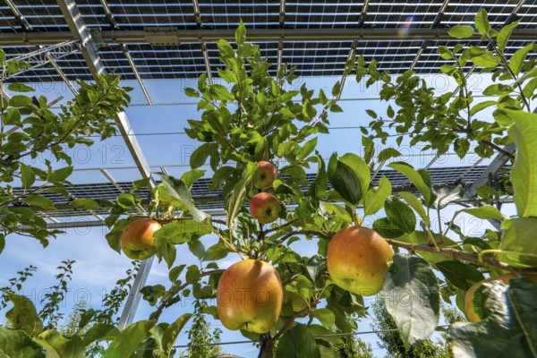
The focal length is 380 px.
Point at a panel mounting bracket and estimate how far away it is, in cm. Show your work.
Pixel: (161, 36)
Edges: (145, 35), (178, 37)
Apparent span = √((178 − 145)² + (37 − 35)²) = 33 px
Physical span ≈ 20.6 cm
Distance from the camera = focal length × physical span ÷ apparent span = 380 × 20.6 ÷ 33 = 237.2 cm
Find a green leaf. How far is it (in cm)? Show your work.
Pixel: (412, 297)
Edges: (404, 256), (419, 339)
Apparent span = √((419 − 404)² + (339 − 256)²) = 84 px
Physical span ≈ 8.0 cm
Distance from the camera = focal length × physical span ÷ apparent span = 380 × 8.0 ÷ 84 = 36.2 cm
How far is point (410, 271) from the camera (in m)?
0.375
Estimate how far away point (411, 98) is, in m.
1.283
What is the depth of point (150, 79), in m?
2.783
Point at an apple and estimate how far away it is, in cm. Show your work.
Pixel: (250, 296)
Edges: (245, 329), (256, 259)
Apparent span = √((256 − 245)² + (329 − 259)²) = 71 px
Physical span ≈ 9.2 cm
Distance from the camera = focal length × physical span ÷ apparent span = 380 × 9.2 ÷ 71 = 49.2 cm
